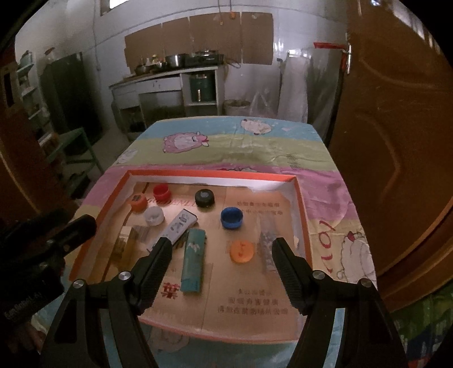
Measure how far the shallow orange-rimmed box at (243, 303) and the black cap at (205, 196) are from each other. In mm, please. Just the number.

160

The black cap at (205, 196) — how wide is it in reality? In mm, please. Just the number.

29

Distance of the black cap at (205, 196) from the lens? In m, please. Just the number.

0.261

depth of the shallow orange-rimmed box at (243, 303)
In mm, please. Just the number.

164

